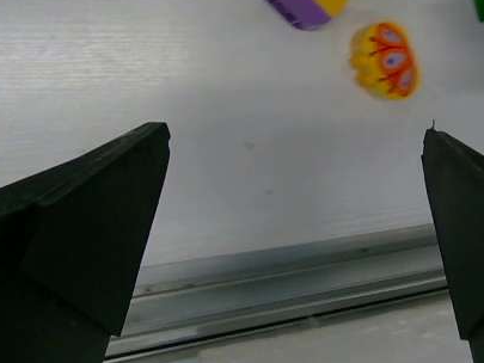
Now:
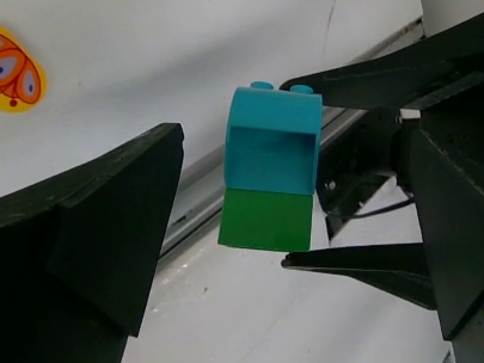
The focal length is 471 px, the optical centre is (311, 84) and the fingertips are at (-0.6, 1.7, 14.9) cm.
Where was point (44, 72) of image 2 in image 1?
[418, 74]
